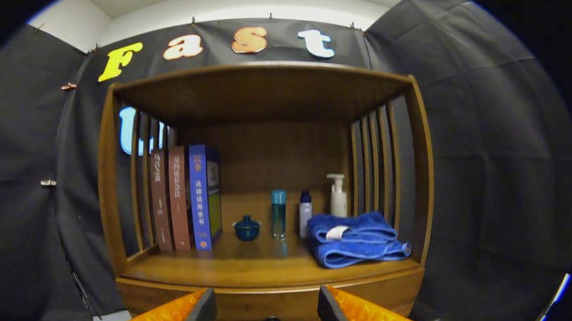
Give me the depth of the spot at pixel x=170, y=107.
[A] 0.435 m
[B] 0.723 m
[A] 0.435 m
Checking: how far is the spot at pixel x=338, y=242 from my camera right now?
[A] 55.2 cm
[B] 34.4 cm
[B] 34.4 cm
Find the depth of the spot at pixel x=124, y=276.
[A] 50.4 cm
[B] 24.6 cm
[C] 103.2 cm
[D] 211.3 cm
[B] 24.6 cm
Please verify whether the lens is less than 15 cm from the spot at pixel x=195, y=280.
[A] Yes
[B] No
[B] No
